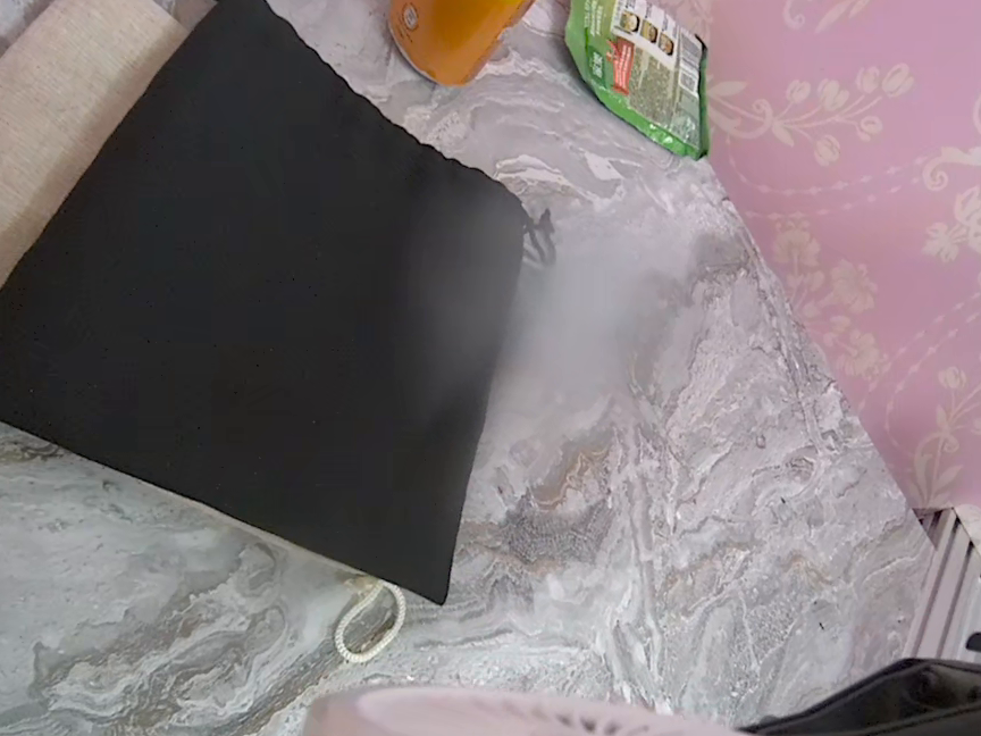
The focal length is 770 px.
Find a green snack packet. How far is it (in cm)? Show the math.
Pixel: (638, 60)
Edge pixels: (570, 12), (706, 110)
Size in the image = sqrt((706 - 570)^2 + (110 - 12)^2) = 168 px
True size ≈ 13.5 cm
Distance = focal length * true size / size in the image = 770 * 13.5 / 168 = 61.9 cm
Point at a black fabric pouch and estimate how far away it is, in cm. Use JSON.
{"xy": [245, 325], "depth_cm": 35.0}
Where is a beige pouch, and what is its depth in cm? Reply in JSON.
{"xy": [33, 122], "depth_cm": 32.8}
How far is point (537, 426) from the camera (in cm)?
46.9
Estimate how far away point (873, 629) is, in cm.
64.5
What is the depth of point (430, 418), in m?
0.39
